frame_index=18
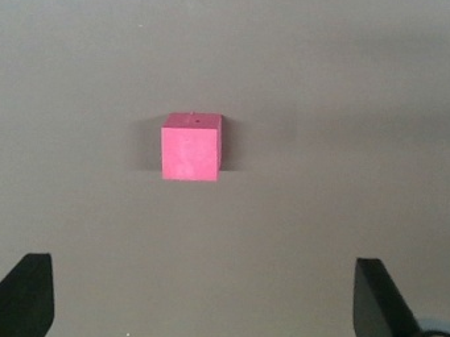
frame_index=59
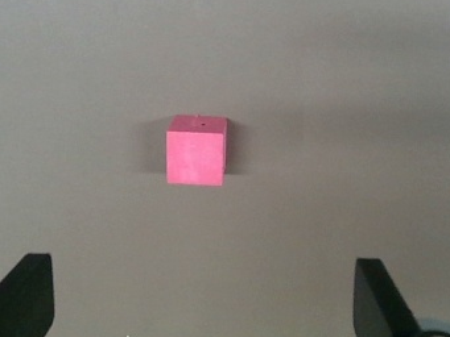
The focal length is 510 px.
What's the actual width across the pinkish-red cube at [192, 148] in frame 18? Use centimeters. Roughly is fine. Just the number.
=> 7
